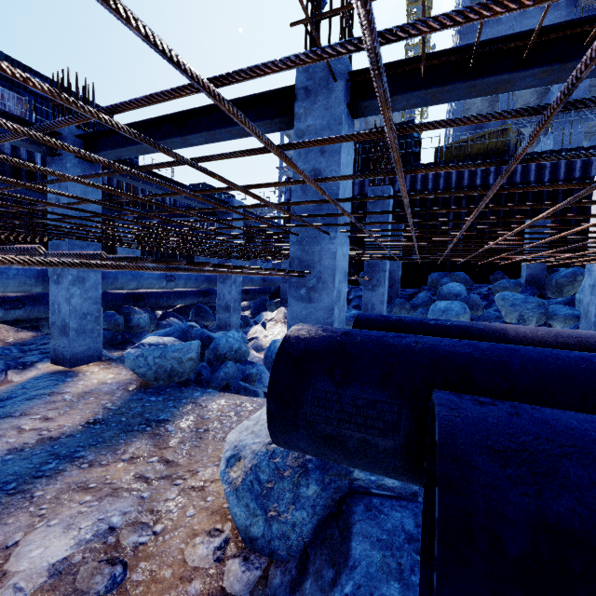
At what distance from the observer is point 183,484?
8.14 ft

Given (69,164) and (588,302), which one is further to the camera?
(588,302)

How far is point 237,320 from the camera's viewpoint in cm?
1053

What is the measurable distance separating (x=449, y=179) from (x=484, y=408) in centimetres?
1609

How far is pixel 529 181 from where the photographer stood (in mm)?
12797

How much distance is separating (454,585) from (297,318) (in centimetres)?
330

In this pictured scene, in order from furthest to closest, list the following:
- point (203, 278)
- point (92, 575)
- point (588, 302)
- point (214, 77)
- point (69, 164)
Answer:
point (203, 278)
point (588, 302)
point (69, 164)
point (92, 575)
point (214, 77)

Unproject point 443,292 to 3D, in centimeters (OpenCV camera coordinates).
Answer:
(575, -20, 1176)

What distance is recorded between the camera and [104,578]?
5.57 feet

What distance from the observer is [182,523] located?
2086mm

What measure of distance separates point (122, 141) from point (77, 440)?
15.4 feet

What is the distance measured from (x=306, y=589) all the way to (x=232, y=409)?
2.63m

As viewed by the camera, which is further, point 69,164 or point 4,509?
point 69,164

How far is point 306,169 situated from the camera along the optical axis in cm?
357

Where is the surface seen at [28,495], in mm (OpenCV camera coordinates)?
(-2131, 1564, 2355)

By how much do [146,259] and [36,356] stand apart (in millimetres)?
6792

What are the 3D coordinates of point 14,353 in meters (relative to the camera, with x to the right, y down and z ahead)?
(-5.85, 1.14, 6.14)

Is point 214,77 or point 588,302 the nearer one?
point 214,77

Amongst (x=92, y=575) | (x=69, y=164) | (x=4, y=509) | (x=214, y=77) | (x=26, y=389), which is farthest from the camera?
(x=69, y=164)

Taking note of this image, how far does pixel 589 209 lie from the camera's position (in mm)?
12047

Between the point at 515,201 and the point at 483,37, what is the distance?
24.0m

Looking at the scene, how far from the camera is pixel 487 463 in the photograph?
20.2 inches

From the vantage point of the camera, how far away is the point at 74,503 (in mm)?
2285
